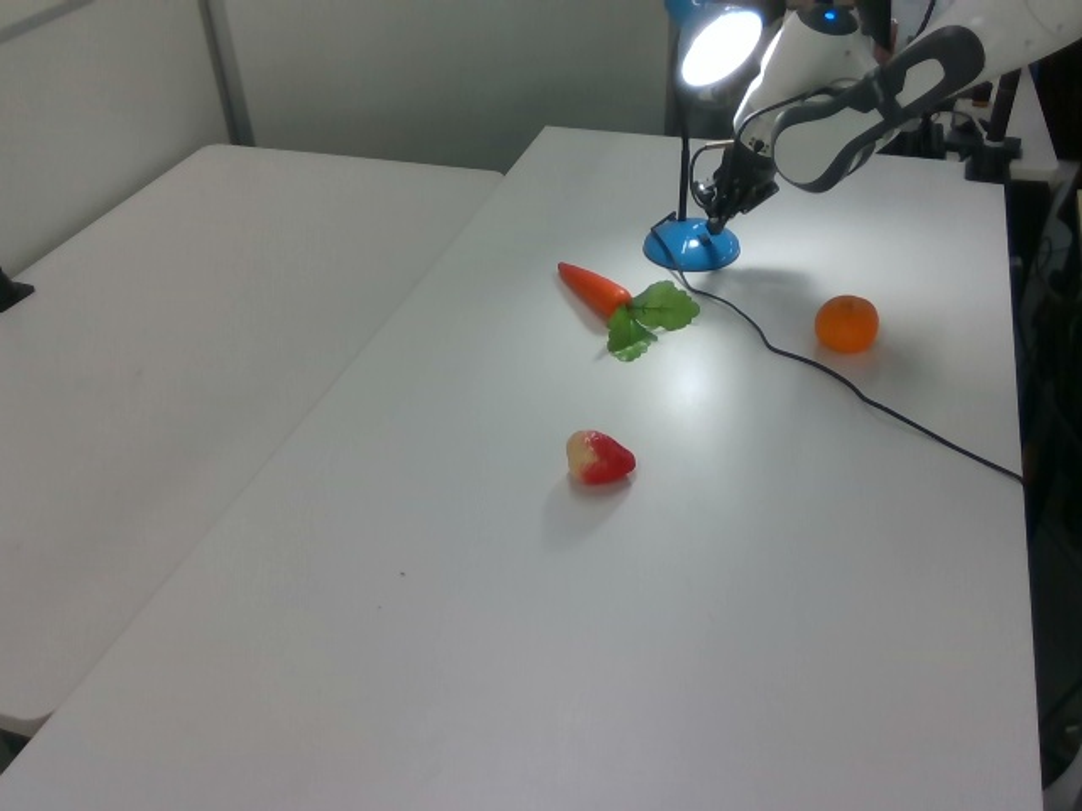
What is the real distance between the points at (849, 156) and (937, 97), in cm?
11.0
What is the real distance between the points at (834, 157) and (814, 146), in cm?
2.5
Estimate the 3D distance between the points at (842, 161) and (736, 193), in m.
0.259
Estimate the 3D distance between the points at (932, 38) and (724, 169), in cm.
36.7
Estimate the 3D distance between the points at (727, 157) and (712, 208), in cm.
8.4
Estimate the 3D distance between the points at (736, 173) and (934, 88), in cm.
33.4
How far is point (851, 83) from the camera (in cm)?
114.5
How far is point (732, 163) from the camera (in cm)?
130.3
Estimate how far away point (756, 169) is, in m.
1.293
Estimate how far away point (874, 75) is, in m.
1.035
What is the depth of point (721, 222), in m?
1.411
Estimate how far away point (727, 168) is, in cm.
131.5
